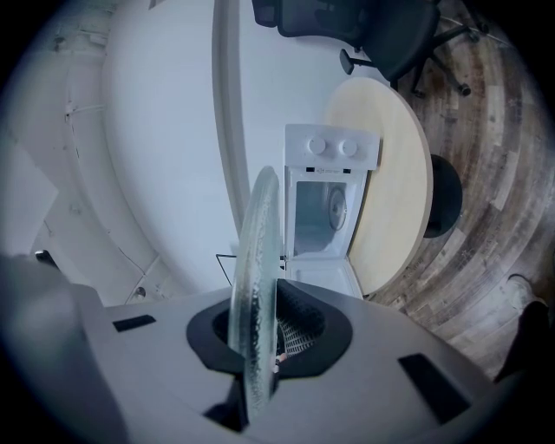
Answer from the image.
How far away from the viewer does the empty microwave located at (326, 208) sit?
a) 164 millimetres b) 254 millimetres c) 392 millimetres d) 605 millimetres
d
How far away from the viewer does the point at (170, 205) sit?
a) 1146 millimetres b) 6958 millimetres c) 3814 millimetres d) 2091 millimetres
a
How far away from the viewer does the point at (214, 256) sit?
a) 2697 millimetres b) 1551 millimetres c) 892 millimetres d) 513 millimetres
b
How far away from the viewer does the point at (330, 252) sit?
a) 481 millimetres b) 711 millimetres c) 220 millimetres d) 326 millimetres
a
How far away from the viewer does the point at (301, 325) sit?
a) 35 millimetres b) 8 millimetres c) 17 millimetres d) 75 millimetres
d
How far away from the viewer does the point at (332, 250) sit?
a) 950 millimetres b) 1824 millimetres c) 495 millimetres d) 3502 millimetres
c
